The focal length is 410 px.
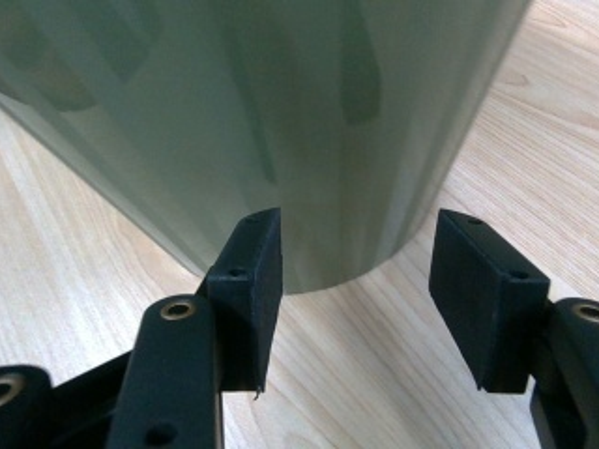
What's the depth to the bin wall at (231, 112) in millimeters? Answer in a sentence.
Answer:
The camera is 95 millimetres from the bin wall at (231, 112).
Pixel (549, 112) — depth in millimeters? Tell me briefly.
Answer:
Approximately 220 millimetres.
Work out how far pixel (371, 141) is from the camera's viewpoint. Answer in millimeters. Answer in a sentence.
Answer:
It's roughly 111 millimetres from the lens.
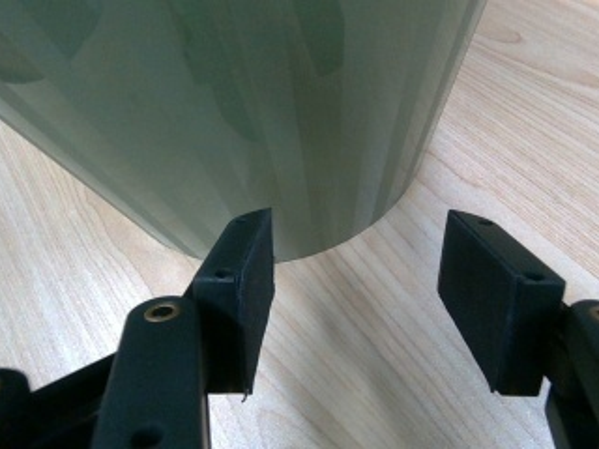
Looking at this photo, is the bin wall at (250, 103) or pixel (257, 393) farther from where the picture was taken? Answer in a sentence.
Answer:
The farther one is pixel (257, 393).
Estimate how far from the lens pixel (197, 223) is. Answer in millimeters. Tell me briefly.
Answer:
Approximately 129 millimetres.
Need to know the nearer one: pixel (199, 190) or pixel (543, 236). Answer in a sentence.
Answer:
Pixel (199, 190) is the nearer one.
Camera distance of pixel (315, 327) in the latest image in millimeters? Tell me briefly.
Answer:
Depth: 156 millimetres.
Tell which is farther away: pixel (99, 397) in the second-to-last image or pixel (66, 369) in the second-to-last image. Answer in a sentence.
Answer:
Pixel (66, 369) in the second-to-last image, it's more distant.
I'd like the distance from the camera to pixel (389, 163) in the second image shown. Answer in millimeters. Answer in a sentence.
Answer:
It's about 142 millimetres away.
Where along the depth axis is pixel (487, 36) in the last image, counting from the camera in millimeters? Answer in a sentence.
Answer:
I'd say 224 millimetres.
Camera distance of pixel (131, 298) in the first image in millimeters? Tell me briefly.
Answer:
Around 189 millimetres.
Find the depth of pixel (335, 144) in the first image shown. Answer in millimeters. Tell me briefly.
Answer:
Somewhere near 109 millimetres.
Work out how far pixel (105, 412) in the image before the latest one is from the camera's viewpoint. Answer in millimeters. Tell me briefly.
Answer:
63 millimetres or so.
